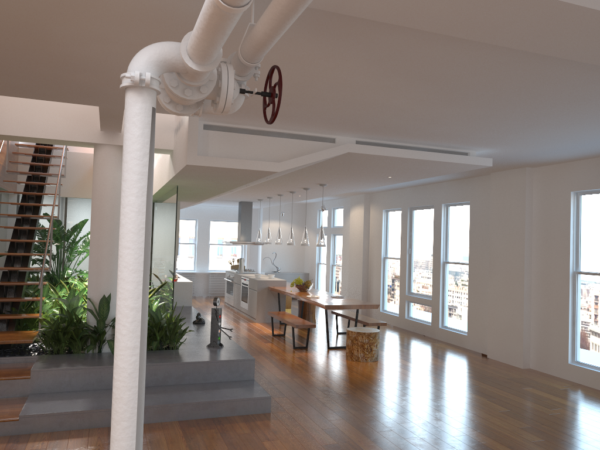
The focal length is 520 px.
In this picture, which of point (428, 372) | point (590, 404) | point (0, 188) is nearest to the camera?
point (590, 404)

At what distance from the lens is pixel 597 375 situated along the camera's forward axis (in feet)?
19.8

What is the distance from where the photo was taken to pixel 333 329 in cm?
962

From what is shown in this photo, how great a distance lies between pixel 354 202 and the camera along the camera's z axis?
39.0ft

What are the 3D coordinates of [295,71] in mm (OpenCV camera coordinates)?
(-29, -1000, 3380)

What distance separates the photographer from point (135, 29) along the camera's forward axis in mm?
2785

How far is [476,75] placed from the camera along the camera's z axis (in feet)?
11.0

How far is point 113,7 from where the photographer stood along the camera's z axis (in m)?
2.53

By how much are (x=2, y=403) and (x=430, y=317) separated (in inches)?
270

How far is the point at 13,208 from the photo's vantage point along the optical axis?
29.6 feet

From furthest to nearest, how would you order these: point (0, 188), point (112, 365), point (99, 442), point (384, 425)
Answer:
point (0, 188)
point (112, 365)
point (384, 425)
point (99, 442)

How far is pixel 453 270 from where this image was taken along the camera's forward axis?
344 inches

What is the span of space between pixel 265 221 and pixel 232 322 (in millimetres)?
5075

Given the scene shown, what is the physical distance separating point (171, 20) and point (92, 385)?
361 cm

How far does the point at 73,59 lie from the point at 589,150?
5223 millimetres

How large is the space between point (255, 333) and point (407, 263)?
321 cm

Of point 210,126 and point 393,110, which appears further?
point 210,126

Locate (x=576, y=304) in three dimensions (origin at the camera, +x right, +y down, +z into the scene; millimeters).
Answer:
(3409, 980, 6412)

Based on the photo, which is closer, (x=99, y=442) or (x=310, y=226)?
(x=99, y=442)

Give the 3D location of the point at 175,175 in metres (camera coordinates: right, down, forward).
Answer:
(-1.33, -0.53, 5.55)

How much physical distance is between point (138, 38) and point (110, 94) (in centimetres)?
131

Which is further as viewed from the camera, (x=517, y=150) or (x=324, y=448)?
(x=517, y=150)

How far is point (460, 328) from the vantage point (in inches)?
334
